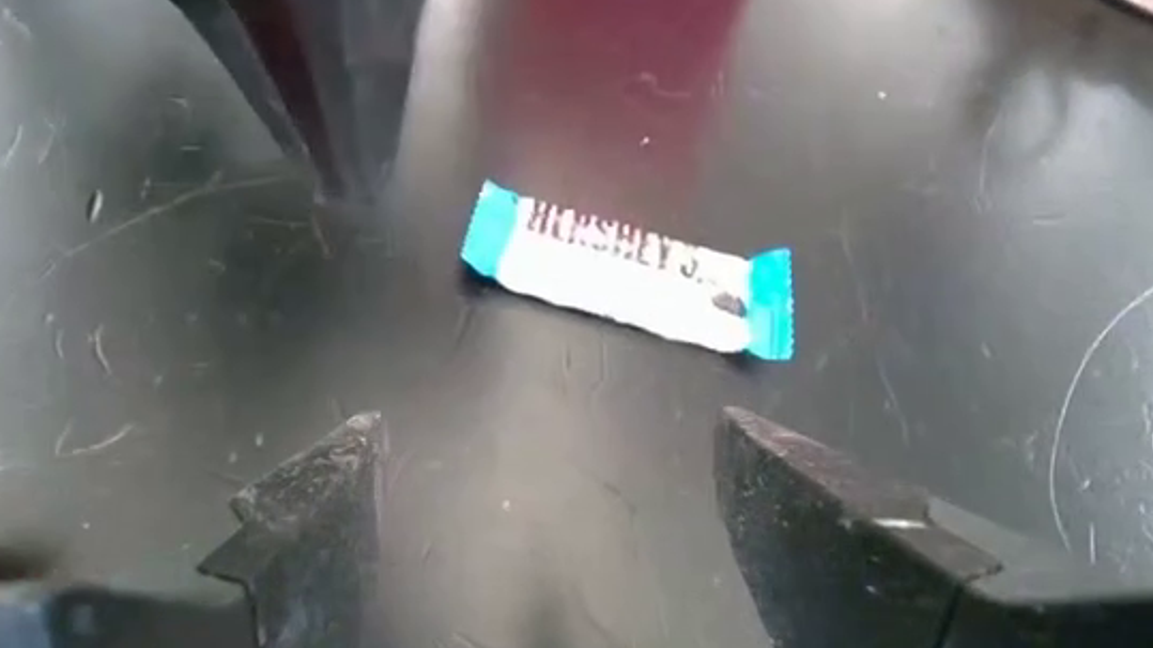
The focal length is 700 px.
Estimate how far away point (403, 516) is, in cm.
16.6
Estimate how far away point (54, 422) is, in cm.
16.7
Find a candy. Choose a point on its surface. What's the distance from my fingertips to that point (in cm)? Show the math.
Where the fingertips would meet: at (547, 452), depth: about 10.9 cm
Candy: at (608, 270), depth: about 20.5 cm
Ahead = object depth - fingertip depth = 20.5 - 10.9 = 9.6 cm
Right of the fingertips: about 2.7 cm
Down from the fingertips: about -3.7 cm
Total distance = sqrt(ahead^2 + right^2 + down^2) = sqrt(9.6^2 + 2.7^2 + (-3.7)^2) = 10.6 cm
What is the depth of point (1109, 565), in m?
0.179
